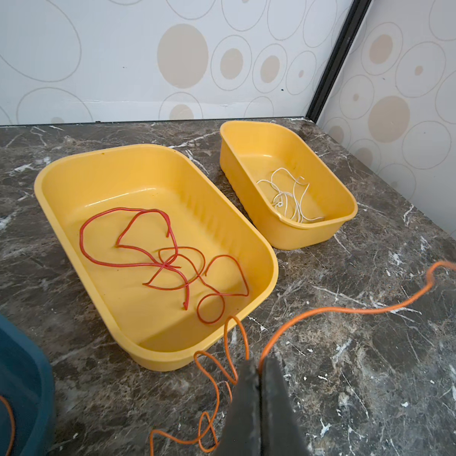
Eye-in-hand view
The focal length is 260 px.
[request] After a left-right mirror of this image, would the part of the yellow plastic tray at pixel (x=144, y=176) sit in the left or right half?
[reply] right
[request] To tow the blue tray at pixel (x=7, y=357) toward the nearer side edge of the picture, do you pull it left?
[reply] yes
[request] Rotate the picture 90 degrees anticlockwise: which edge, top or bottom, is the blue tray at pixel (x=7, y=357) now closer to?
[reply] bottom
